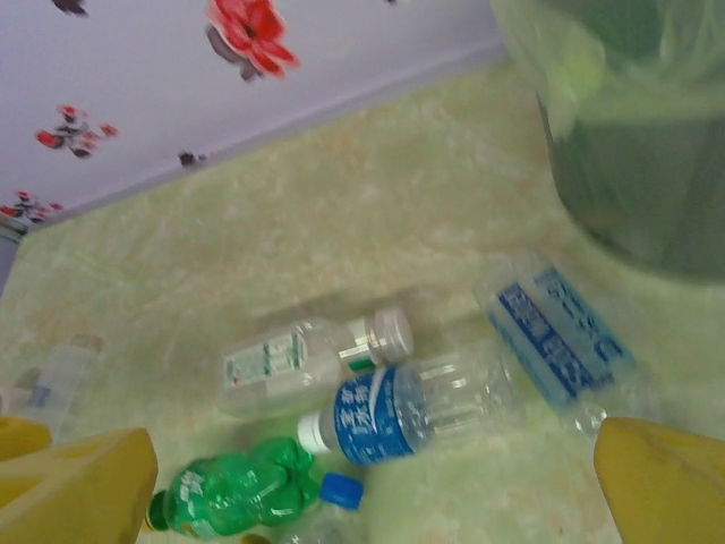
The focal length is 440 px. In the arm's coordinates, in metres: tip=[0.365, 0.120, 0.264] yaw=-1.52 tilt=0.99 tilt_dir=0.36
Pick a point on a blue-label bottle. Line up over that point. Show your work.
Blue-label bottle: pixel (402, 414)
Spot straight below the gripper: (534, 483)
Offset right in the image ~ -0.066 m
Offset up in the image ~ 0.041 m
Image right, in the arm's axes = (cos(yaw), sin(yaw)) = (cos(-1.52), sin(-1.52)) = (0.051, -0.999)
Image up, in the arm's axes = (-sin(yaw), cos(yaw)) = (0.999, 0.051)
Move = offset right * image right + offset up * image up = -0.066 * (0.051, -0.999) + 0.041 * (0.999, 0.051) = (0.038, 0.068) m
Goal = tip + move = (0.365, 0.120) + (0.038, 0.068) = (0.403, 0.188) m
Distance to move = sqrt(0.038**2 + 0.068**2) = 0.078 m
Lined up already (within 0.02 m)? 0.078 >= 0.02, so no
